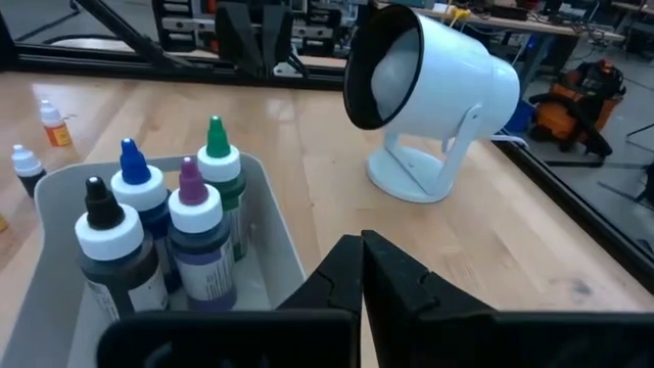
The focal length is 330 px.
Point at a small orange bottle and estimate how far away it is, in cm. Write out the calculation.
Position in the image: (53, 122)
Opposite edges: (44, 99), (62, 145)
Apparent span = sqrt((62 - 44)^2 + (145 - 99)^2) = 49 px
True span: about 5.0 cm
Depth = focal length * true span / apparent span = 330 * 5.0 / 49 = 33.7 cm
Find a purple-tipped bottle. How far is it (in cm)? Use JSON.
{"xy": [198, 233], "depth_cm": 18.6}
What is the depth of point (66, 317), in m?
0.206
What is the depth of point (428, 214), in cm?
35.3
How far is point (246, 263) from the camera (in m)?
0.272
